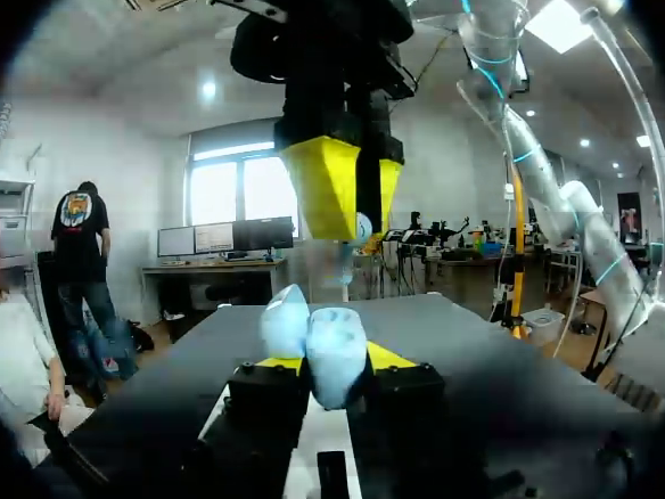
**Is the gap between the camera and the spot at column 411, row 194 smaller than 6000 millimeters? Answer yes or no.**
yes

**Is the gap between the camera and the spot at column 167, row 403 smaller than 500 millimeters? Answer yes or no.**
yes

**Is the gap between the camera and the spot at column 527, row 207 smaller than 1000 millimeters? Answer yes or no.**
no

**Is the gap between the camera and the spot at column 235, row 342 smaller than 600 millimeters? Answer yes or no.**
yes

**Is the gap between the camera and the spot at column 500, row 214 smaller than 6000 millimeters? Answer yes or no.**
yes

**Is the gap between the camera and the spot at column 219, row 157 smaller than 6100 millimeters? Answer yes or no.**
yes

